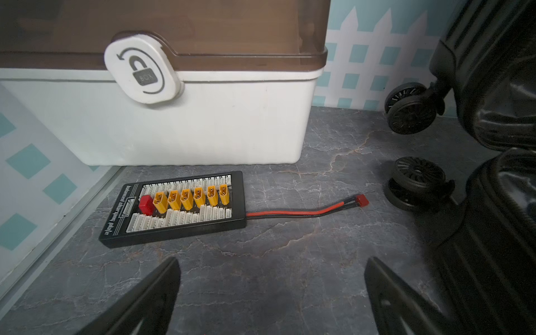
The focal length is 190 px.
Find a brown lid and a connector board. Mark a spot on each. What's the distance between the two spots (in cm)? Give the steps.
Brown lid: at (222, 35), depth ≈ 15.5 cm
Connector board: at (188, 218), depth ≈ 19.5 cm
Difference in the image plane ≈ 15.9 cm
Depth difference = 19.5 - 15.5 = 4.0 cm
Straight-line distance = √(difference in the image plane² + depth difference²) = √(15.9² + 4.0²) = 16.4 cm
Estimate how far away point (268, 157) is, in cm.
25.5
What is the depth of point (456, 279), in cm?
15.8
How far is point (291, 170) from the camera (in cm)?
26.6
